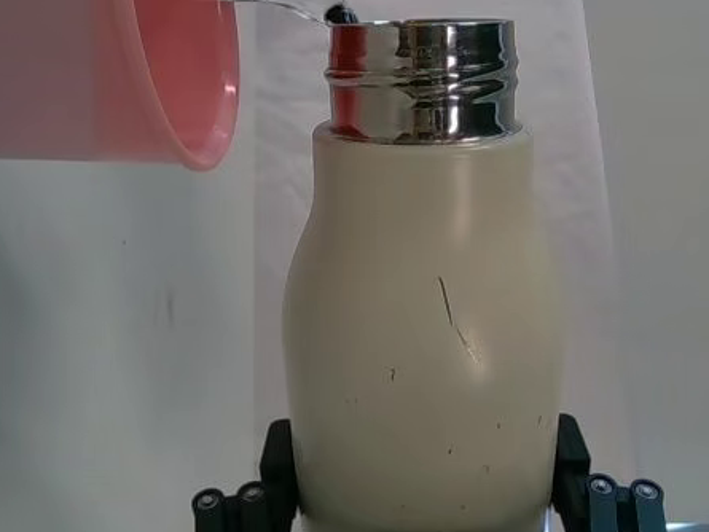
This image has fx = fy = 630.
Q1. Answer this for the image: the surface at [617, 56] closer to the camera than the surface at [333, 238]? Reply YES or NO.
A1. NO

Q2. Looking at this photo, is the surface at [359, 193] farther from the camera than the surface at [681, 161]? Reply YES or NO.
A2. NO

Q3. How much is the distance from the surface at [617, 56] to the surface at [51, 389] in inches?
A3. 25.2

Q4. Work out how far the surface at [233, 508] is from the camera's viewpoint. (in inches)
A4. 6.0

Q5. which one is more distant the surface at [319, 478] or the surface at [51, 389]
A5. surface at [51, 389]

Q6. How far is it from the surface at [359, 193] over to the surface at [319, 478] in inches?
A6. 2.7

